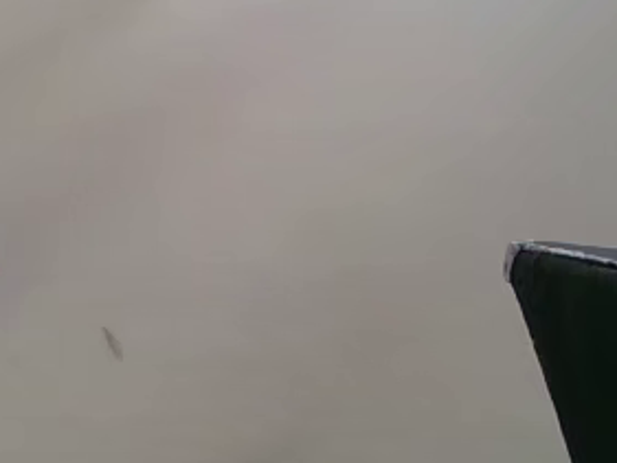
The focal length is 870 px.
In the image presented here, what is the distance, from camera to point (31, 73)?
20.4cm

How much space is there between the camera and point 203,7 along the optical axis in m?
0.214

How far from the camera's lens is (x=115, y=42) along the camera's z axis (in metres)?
0.208

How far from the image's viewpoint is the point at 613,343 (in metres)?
0.086

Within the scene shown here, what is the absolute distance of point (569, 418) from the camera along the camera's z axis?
96 millimetres

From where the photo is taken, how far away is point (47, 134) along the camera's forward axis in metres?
0.191
